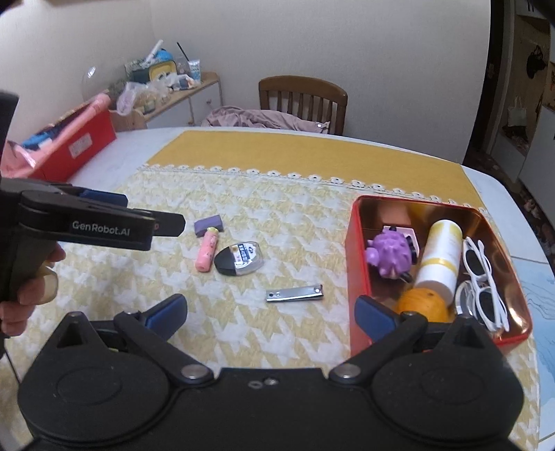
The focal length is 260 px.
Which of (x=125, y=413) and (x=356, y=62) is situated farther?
(x=356, y=62)

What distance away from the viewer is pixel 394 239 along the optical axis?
0.779ft

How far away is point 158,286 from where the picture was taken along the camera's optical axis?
0.272m

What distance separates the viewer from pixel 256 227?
337 mm

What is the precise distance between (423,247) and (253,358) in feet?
0.806

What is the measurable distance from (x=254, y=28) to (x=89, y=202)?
117.6cm

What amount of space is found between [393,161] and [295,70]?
2.691 ft

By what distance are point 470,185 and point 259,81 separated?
0.992m

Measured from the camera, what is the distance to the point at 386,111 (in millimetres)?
1017

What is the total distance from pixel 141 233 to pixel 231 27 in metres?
1.211

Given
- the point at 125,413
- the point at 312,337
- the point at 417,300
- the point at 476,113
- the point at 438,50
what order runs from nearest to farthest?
the point at 125,413, the point at 417,300, the point at 312,337, the point at 438,50, the point at 476,113

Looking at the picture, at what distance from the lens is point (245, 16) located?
83.2 centimetres

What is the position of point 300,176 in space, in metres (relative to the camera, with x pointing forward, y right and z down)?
(0.416, 0.046, -0.101)

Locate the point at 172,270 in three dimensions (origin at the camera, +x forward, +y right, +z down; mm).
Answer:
(289, -118, 39)

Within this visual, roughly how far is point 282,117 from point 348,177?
0.678 metres

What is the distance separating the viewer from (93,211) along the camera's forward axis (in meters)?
0.114

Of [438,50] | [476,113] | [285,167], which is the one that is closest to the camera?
[285,167]

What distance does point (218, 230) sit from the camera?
0.329 metres

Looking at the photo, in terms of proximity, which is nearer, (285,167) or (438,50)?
(285,167)

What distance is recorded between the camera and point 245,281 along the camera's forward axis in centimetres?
27.6

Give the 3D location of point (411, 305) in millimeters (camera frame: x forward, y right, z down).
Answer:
(185, 114, 56)

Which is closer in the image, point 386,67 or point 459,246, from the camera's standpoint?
point 459,246

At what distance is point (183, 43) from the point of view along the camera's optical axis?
0.954 m
